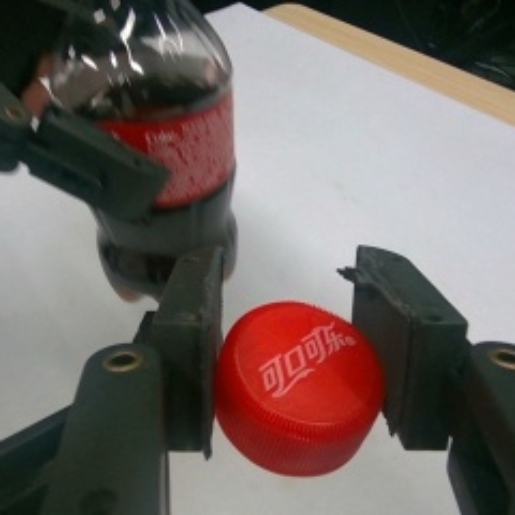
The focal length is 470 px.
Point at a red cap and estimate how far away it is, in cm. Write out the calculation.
Pixel: (297, 383)
Edge pixels: (258, 464), (332, 316)
Size in pixels = √((332 − 258)² + (464 − 316)²) = 165 px
True size ≈ 3.0 cm
Distance = focal length × true size / size in pixels = 470 × 3.0 / 165 = 8.5 cm
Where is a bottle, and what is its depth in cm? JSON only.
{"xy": [142, 69], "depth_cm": 14.1}
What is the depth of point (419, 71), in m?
0.523
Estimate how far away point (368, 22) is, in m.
1.581
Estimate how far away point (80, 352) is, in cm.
27.0
